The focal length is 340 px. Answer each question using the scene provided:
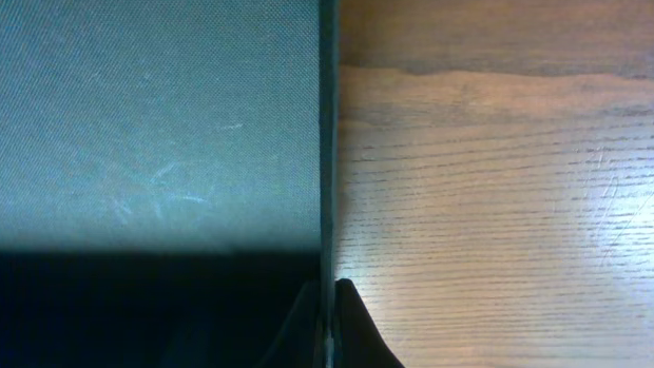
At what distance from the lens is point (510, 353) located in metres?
0.214

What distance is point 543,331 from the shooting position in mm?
203

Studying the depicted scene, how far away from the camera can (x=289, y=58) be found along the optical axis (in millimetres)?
120

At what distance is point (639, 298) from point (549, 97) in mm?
142

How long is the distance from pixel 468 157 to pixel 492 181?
17mm

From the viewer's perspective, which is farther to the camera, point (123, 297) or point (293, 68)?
point (123, 297)

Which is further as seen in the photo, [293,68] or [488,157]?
[488,157]

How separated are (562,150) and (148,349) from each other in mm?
215

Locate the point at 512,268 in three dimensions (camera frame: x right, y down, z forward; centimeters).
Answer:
(9.5, 4.3, 17.7)

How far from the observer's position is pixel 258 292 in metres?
0.175

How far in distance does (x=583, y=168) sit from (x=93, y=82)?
0.659ft

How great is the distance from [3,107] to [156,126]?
58 millimetres

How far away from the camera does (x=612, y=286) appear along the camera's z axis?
0.605 feet

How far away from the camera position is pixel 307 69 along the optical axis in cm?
12.2

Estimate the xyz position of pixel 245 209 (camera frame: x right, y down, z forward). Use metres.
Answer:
(-0.036, 0.011, 0.152)

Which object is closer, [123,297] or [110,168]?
[110,168]

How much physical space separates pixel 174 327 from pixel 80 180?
0.088m

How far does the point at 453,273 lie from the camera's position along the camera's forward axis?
0.178m

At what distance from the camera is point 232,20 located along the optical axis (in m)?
0.114

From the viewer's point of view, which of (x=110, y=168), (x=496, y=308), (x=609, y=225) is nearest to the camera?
(x=110, y=168)

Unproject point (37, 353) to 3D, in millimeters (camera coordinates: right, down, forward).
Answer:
(-147, 86, 171)

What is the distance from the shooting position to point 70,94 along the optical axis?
0.417 ft

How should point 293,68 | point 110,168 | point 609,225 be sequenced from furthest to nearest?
point 609,225 → point 110,168 → point 293,68
